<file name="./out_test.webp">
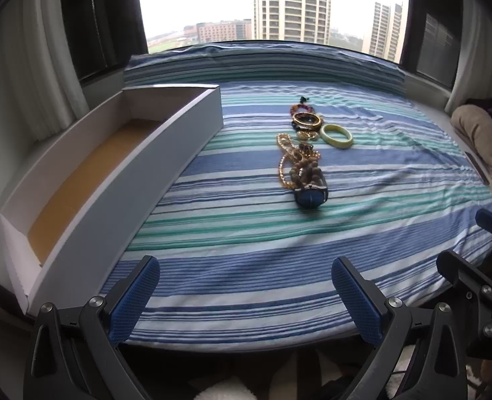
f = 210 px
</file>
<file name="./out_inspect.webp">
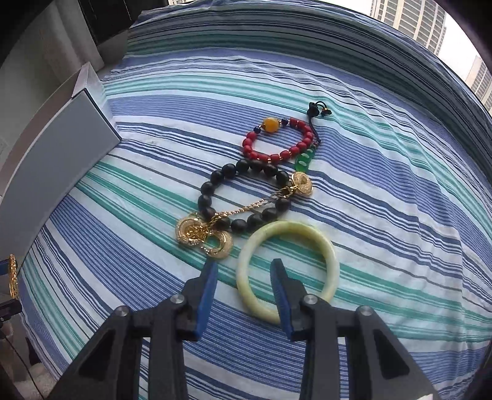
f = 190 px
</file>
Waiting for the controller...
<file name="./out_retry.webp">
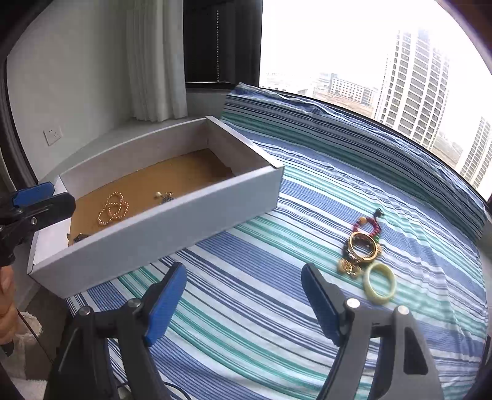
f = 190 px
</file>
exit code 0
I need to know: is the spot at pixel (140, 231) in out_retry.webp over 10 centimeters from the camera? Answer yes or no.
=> yes
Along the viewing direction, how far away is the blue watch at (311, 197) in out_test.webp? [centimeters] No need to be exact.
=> It's roughly 28 centimeters from the lens.
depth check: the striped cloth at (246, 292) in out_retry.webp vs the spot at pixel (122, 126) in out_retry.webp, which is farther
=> The spot at pixel (122, 126) in out_retry.webp lies farther out.
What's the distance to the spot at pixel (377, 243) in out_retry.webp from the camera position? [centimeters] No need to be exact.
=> It's roughly 31 centimeters from the lens.
